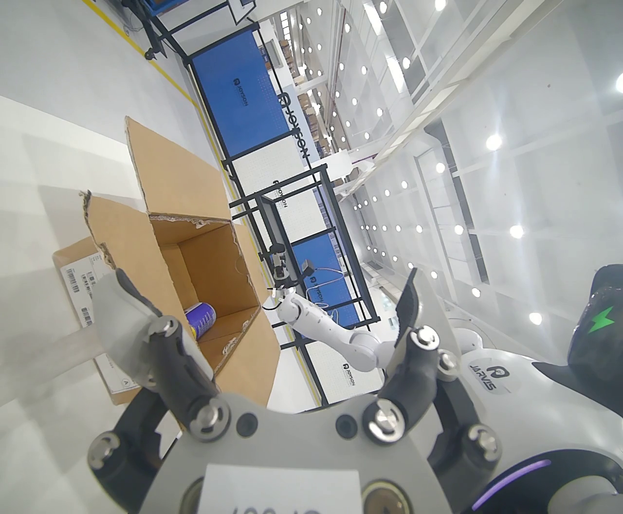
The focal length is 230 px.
The range from the camera to the spot at (389, 209) is 625.6 centimeters.
The spot at (332, 271) sits 338.0 centimeters from the camera.
In the real scene, the spot at (332, 271) and the spot at (163, 250) are separated by 296.5 centimeters, point to point.
Measured in 3D, the distance from the spot at (64, 389) to the spot at (46, 208) is 24.6 centimeters.
The camera is separated from the spot at (64, 389) by 25.3 centimeters.
